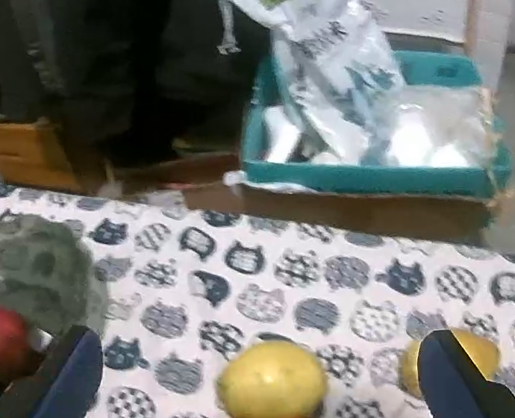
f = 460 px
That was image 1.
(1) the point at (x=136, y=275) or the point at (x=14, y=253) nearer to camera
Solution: I'd say the point at (x=136, y=275).
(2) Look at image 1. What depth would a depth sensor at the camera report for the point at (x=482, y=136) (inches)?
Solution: The camera is 20.2 inches from the point at (x=482, y=136).
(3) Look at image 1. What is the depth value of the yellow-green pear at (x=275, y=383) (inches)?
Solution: Around 11.9 inches.
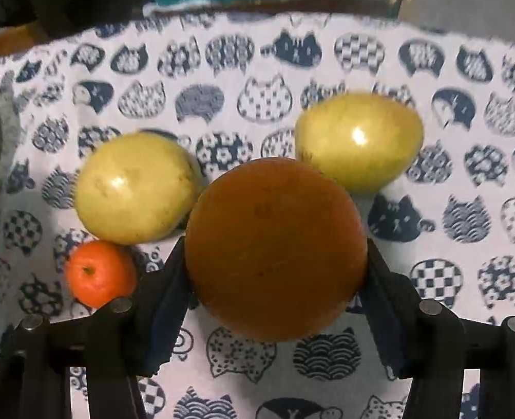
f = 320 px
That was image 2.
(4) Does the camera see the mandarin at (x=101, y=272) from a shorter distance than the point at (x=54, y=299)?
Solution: yes
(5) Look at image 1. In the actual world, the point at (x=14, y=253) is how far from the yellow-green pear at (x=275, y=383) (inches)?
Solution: ~14.0 inches
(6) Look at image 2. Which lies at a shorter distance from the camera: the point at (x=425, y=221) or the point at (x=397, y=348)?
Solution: The point at (x=397, y=348) is closer to the camera.
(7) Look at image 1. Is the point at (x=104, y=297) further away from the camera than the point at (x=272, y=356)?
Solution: yes
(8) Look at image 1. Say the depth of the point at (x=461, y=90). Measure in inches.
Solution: Depth: 19.6 inches.
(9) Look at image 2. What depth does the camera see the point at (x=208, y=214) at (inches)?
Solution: Maybe 3.8 inches.
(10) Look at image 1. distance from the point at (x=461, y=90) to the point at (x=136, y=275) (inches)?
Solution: approx 16.4 inches
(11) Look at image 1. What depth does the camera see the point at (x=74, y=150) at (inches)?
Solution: About 37.9 inches.
